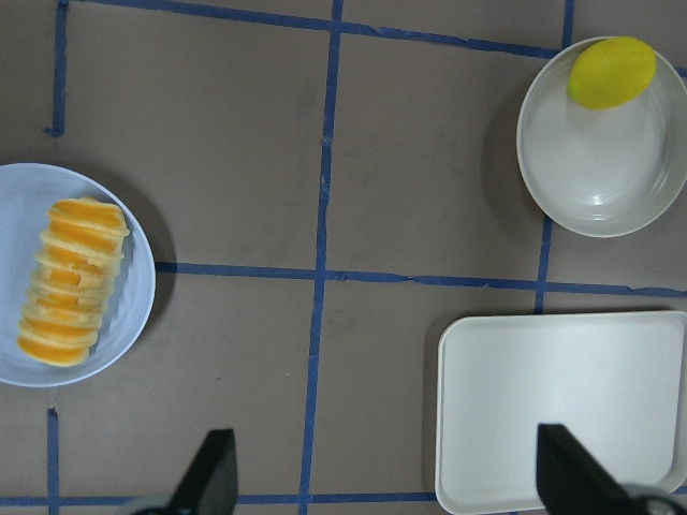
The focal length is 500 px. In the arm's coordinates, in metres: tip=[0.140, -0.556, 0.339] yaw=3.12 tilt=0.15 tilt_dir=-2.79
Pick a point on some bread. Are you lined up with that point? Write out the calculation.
Bread: pixel (73, 281)
Where the gripper would land: (311, 297)
Error right in the picture ≈ -0.205 m
Error up in the picture ≈ 0.028 m
Picture right, in the arm's axes = (cos(yaw), sin(yaw)) = (cos(3.12), sin(3.12)) = (-1.000, 0.022)
Picture up, in the arm's axes = (-sin(yaw), cos(yaw)) = (-0.022, -1.000)
Move = error right × picture right + error up × picture up = -0.205 × (-1.000, 0.022) + 0.028 × (-0.022, -1.000) = (0.204, -0.033) m
Target = tip + move = (0.140, -0.556) + (0.204, -0.033) = (0.344, -0.589) m
Length of the move = √(0.204² + (-0.033)²) = 0.207 m
Lined up (within 0.02 m)? 0.207 ≥ 0.02, so no
